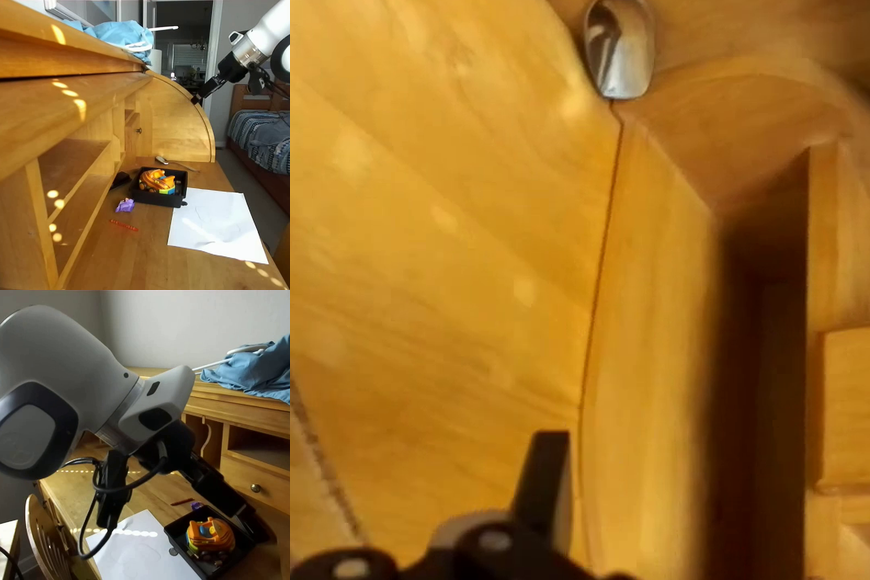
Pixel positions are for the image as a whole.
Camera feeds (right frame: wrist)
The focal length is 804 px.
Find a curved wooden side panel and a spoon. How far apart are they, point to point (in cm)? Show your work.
Curved wooden side panel: at (408, 227), depth ~ 32.1 cm
Spoon: at (619, 46), depth ~ 43.1 cm
Difference in the image plane ~ 14.0 cm
Depth difference = 43.1 - 32.1 = 11.0 cm
Straight-line distance = sqrt(difference in the image plane**2 + depth difference**2) = sqrt(14.0**2 + 11.0**2) = 17.8 cm
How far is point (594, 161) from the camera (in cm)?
44.7
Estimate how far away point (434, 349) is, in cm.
32.4
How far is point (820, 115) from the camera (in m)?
0.453
